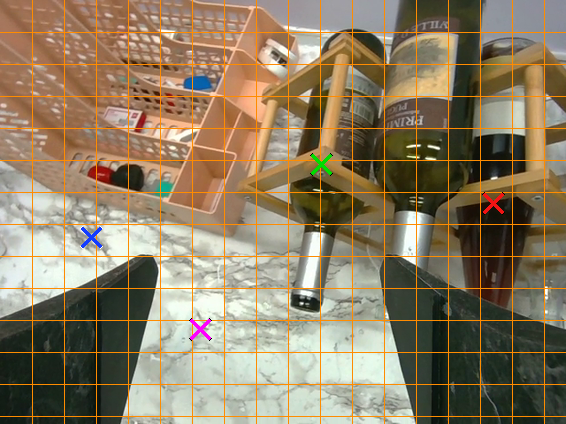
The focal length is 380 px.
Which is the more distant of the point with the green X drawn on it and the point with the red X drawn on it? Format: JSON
{"answer": "point with the red X drawn on it"}
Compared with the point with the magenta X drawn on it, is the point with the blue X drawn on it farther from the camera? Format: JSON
{"answer": true}
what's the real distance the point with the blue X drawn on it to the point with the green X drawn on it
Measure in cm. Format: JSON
{"answer_cm": 42.4}
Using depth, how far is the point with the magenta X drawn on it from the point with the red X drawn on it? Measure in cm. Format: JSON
{"answer_cm": 36.6}
